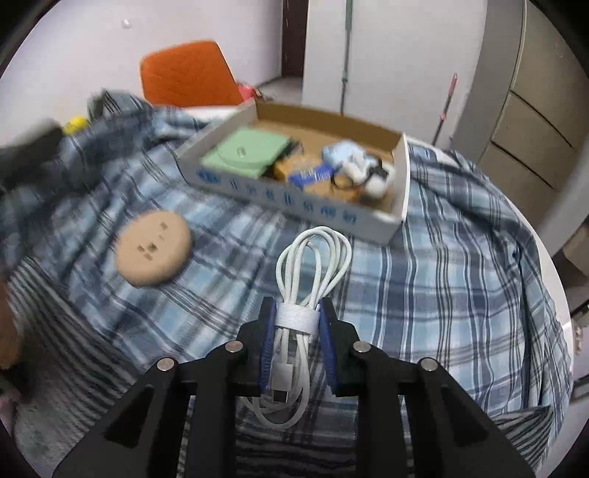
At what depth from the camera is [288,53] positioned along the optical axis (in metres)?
2.808

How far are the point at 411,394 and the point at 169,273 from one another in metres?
0.180

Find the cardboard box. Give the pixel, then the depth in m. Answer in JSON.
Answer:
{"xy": [295, 200], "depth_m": 0.197}

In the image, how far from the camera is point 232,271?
0.575ft

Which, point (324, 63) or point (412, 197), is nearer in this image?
point (412, 197)

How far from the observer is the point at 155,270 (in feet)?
0.517

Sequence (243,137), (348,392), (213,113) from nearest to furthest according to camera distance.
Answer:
(348,392) < (243,137) < (213,113)

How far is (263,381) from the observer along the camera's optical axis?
0.066 meters

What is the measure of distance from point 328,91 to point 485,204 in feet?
4.085

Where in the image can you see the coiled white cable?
(312, 257)

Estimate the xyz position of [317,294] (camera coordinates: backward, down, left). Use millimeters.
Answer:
(-127, 28, -14)

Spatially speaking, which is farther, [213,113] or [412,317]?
[213,113]

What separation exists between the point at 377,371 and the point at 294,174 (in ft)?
0.650

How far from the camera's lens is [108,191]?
0.210 m

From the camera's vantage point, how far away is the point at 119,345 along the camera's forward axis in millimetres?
118

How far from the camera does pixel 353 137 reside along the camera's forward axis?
0.301 m

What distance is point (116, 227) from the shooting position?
193mm

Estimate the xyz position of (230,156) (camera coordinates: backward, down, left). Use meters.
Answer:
(-0.223, -0.096, 0.068)

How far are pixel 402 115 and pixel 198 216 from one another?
1329 mm
